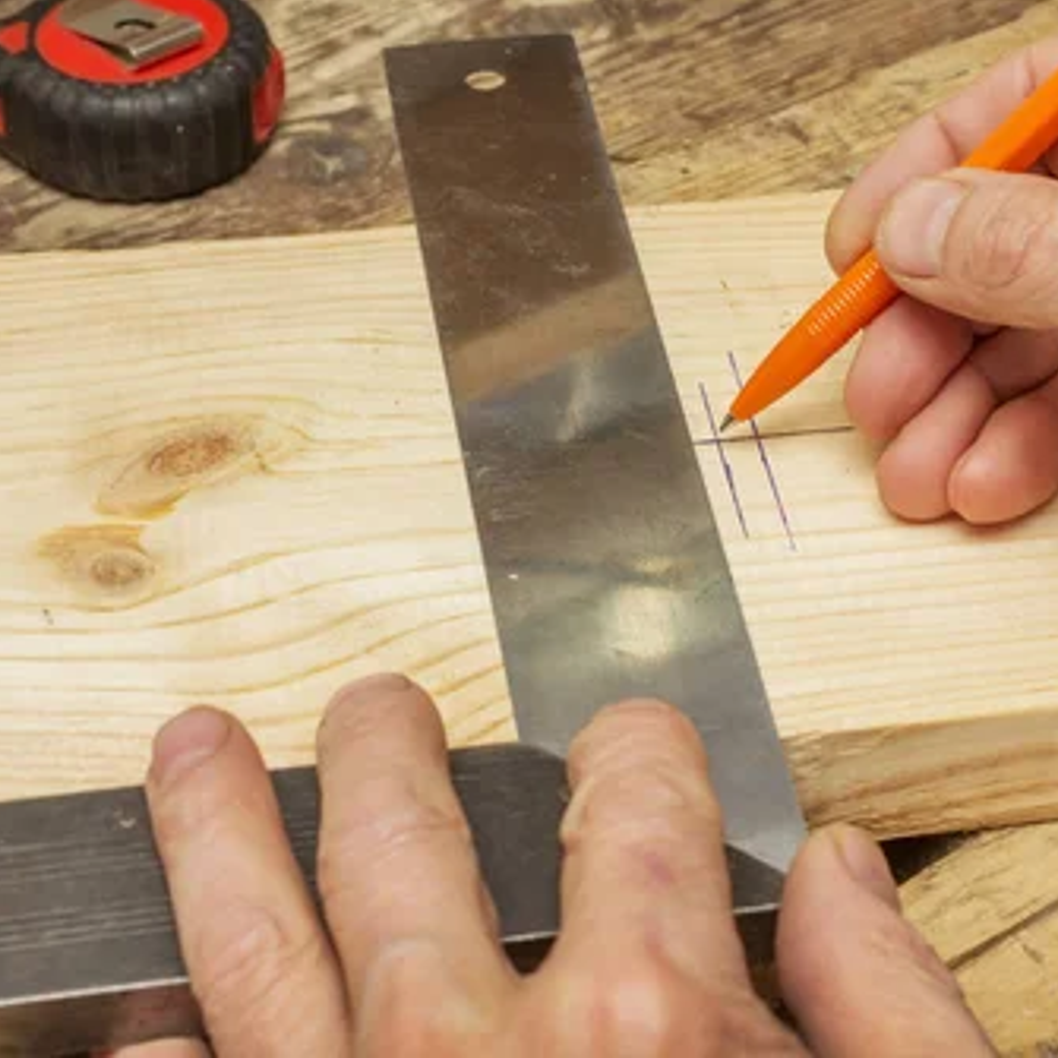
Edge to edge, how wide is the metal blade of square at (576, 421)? Around 3.7 centimetres.
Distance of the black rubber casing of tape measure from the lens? Around 63.4 centimetres.
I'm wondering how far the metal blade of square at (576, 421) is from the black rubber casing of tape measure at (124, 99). Around 14.2 centimetres.
